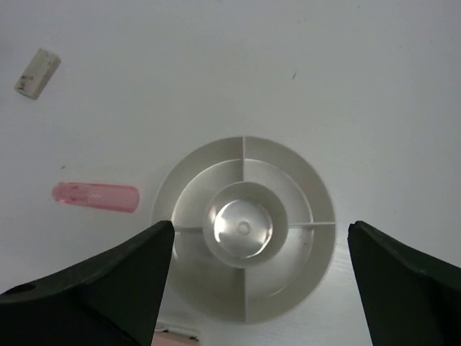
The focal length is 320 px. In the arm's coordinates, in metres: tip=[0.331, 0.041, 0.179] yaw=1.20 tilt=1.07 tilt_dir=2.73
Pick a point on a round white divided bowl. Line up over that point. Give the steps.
Round white divided bowl: pixel (248, 207)
Going straight down, the gripper lands at: (252, 237)
Error right in the image ≈ -0.003 m
Error up in the image ≈ 0.022 m
Image right, in the arm's axes = (cos(yaw), sin(yaw)) = (cos(1.20), sin(1.20)) = (0.362, 0.932)
Image up, in the arm's axes = (-sin(yaw), cos(yaw)) = (-0.932, 0.362)
Move = error right · image right + error up · image up = -0.003 · (0.362, 0.932) + 0.022 · (-0.932, 0.362) = (-0.022, 0.005) m
Target = tip + move = (0.331, 0.041) + (-0.022, 0.005) = (0.309, 0.046) m
Distance to move = √((-0.022)² + 0.005²) = 0.023 m
Lined up already (within 0.02 m)? 0.023 ≥ 0.02, so no
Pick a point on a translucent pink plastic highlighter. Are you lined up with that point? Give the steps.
Translucent pink plastic highlighter: pixel (106, 196)
Going straight down, the gripper lands at: (252, 237)
Error right in the image ≈ -0.148 m
Error up in the image ≈ 0.045 m
Image right, in the arm's axes = (cos(yaw), sin(yaw)) = (cos(1.20), sin(1.20)) = (0.362, 0.932)
Image up, in the arm's axes = (-sin(yaw), cos(yaw)) = (-0.932, 0.362)
Move = error right · image right + error up · image up = -0.148 · (0.362, 0.932) + 0.045 · (-0.932, 0.362) = (-0.096, -0.122) m
Target = tip + move = (0.331, 0.041) + (-0.096, -0.122) = (0.235, -0.081) m
Distance to move = √((-0.096)² + (-0.122)²) = 0.155 m
Lined up (within 0.02 m)? 0.155 ≥ 0.02, so no
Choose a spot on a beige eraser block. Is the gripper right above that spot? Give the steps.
Beige eraser block: pixel (45, 62)
Going straight down, the gripper lands at: (252, 237)
Error right in the image ≈ -0.224 m
Error up in the image ≈ 0.194 m
Image right, in the arm's axes = (cos(yaw), sin(yaw)) = (cos(1.20), sin(1.20)) = (0.362, 0.932)
Image up, in the arm's axes = (-sin(yaw), cos(yaw)) = (-0.932, 0.362)
Move = error right · image right + error up · image up = -0.224 · (0.362, 0.932) + 0.194 · (-0.932, 0.362) = (-0.262, -0.139) m
Target = tip + move = (0.331, 0.041) + (-0.262, -0.139) = (0.069, -0.098) m
Distance to move = √((-0.262)² + (-0.139)²) = 0.297 m
Lined up (within 0.02 m)? 0.297 ≥ 0.02, so no
